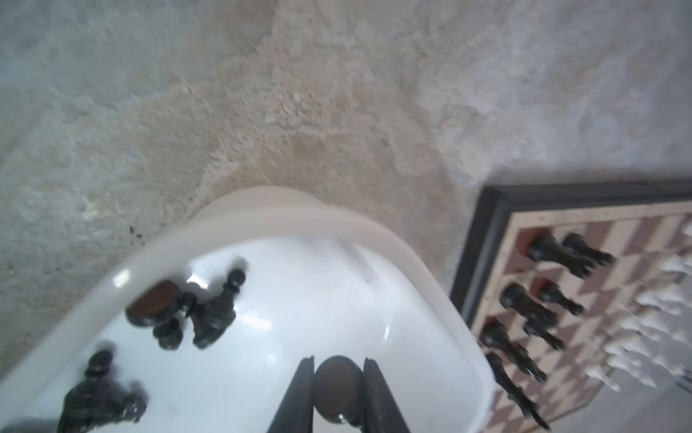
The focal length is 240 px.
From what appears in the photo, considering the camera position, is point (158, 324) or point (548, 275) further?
point (548, 275)

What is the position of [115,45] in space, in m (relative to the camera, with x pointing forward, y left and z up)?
(0.077, 0.069, 0.055)

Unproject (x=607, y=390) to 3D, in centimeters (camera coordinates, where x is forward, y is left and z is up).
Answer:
(38.4, -43.9, -23.7)

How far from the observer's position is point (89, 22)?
73 millimetres

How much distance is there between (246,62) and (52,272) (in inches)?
4.24

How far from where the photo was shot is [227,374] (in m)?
0.140

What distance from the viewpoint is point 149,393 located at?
13.0cm

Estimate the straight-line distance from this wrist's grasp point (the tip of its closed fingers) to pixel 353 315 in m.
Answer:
0.060

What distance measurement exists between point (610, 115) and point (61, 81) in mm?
274

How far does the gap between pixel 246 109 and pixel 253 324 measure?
3.94 inches

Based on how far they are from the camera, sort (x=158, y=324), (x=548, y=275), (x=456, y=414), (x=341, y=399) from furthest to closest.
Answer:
(x=548, y=275) > (x=456, y=414) > (x=158, y=324) > (x=341, y=399)

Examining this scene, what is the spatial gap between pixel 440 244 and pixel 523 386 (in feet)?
0.660

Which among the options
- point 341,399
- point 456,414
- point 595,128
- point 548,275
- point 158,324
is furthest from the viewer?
point 548,275

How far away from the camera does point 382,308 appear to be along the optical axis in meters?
0.159

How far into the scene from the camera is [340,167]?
0.115m

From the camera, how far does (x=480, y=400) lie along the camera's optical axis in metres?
0.109

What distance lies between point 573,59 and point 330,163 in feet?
0.470

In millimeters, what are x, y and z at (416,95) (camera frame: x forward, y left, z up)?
(112, -39, 59)

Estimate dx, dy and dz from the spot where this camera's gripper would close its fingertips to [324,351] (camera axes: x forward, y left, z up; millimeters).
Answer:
(64, 6, -23)

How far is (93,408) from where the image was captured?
110 millimetres

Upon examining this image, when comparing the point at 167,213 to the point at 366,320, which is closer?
the point at 167,213

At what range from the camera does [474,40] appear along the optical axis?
0.364 ft

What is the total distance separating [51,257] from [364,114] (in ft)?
0.451

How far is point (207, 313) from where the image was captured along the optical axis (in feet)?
0.359

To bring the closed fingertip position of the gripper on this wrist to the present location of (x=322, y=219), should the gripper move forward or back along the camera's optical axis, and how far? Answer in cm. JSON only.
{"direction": "back", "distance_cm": 4.4}

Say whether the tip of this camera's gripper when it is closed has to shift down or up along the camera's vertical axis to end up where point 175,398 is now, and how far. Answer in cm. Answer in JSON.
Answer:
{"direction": "down", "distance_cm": 3.8}

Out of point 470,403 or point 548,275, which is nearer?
point 470,403
